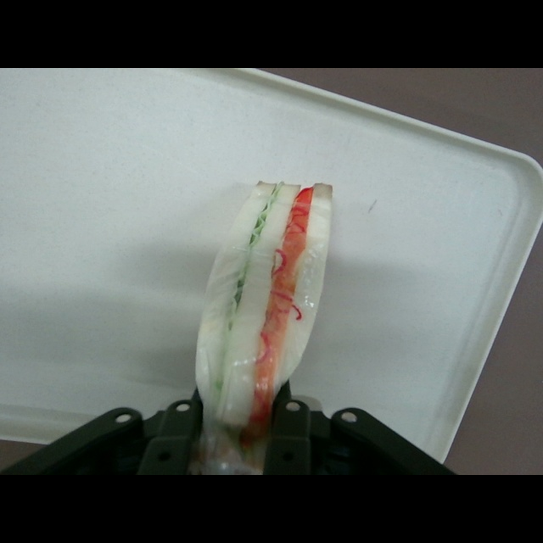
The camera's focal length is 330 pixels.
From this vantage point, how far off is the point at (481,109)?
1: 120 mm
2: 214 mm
2
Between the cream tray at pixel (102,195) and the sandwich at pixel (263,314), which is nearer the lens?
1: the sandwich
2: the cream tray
1
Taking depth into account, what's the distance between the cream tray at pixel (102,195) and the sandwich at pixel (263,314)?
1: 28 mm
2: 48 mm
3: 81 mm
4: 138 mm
4
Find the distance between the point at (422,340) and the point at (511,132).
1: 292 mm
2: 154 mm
2
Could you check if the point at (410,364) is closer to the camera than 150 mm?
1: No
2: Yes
1
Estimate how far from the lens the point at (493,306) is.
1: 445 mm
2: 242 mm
2
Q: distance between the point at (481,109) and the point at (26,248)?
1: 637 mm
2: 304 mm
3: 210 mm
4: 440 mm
2
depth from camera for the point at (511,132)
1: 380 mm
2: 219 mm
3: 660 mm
2
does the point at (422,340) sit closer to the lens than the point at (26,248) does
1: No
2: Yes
1
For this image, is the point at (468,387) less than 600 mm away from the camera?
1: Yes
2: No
1
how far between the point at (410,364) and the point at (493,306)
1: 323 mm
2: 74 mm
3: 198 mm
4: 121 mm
2
